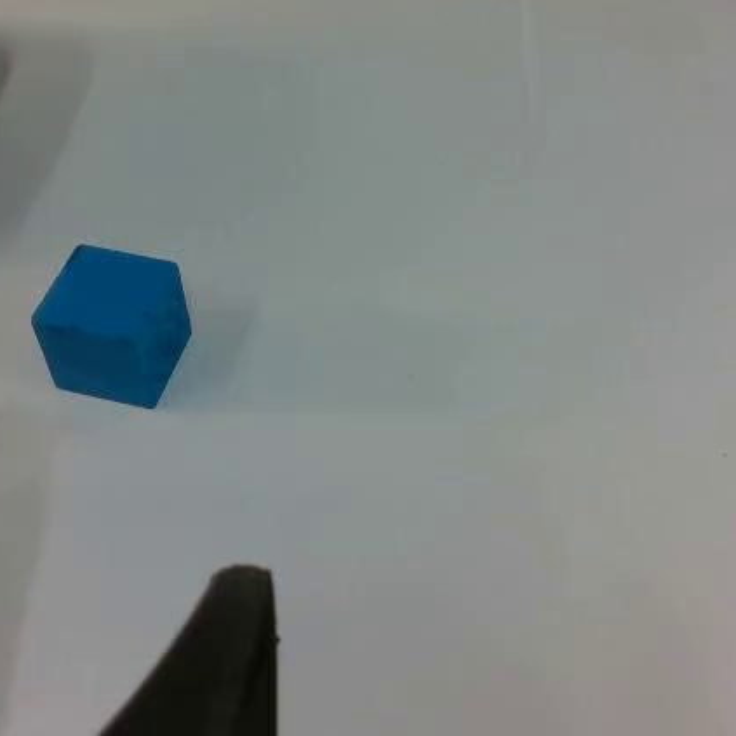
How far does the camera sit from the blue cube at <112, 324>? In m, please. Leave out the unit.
0.450

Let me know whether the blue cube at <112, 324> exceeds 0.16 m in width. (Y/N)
N

